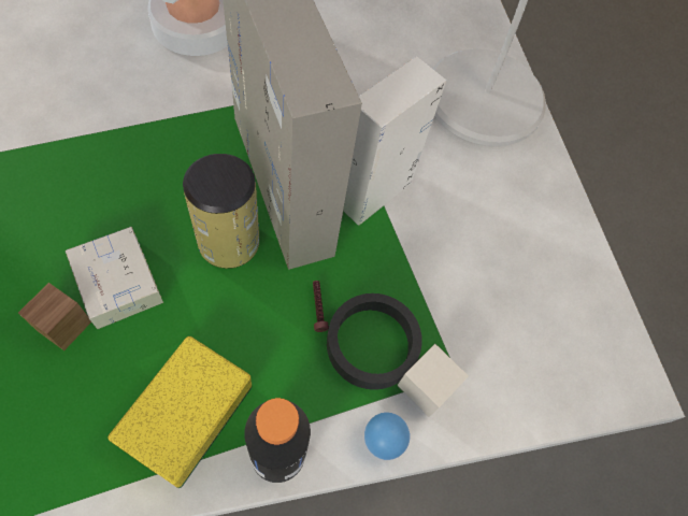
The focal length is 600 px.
Q: Between the block near (432,380) and the bottle near (277,440), which is at greater depth?
A: block
Q: Between pixel (104,141) and the sponge near (182,412), which is at greater depth?
A: pixel (104,141)
Q: Between the box near (113,277) and pixel (496,102), which is at greater depth?
A: pixel (496,102)
Q: Between pixel (87,438) and pixel (60,130), which is at greater depth?
A: pixel (60,130)
